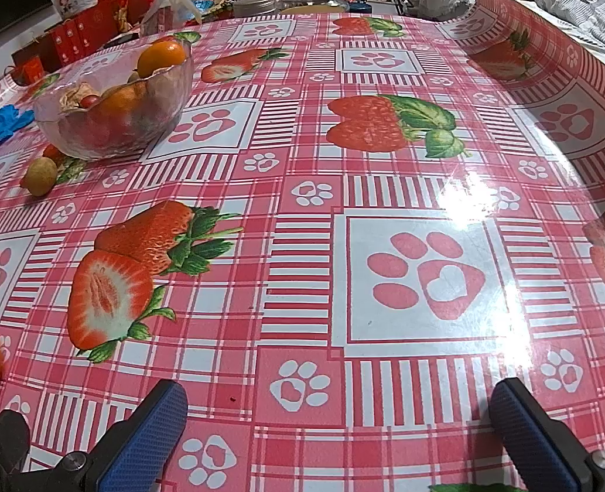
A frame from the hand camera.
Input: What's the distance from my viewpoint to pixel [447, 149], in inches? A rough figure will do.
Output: Approx. 8 in.
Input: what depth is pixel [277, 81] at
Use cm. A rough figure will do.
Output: Approx. 27 cm.
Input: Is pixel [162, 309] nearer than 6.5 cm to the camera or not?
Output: No.
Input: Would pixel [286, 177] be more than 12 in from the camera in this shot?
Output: No.
